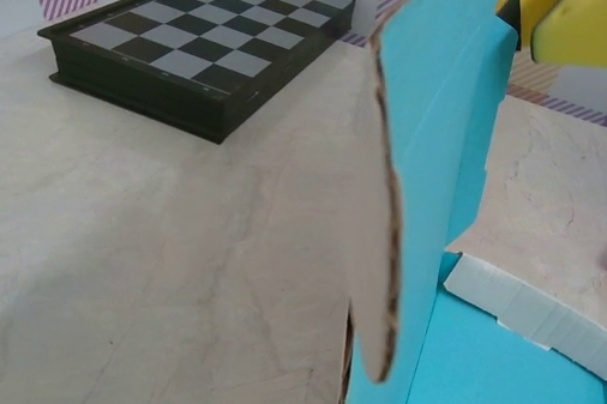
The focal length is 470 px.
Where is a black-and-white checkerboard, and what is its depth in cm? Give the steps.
Position in the image: (211, 35)
Edges: (77, 38), (306, 38)
Apparent span = 306 − 77 = 229 px
True span ≈ 22.1 cm
Distance from the camera = focal length × true span ÷ apparent span = 470 × 22.1 ÷ 229 = 45.4 cm
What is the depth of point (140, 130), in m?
0.41
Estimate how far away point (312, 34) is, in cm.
52.1
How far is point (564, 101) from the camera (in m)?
0.65
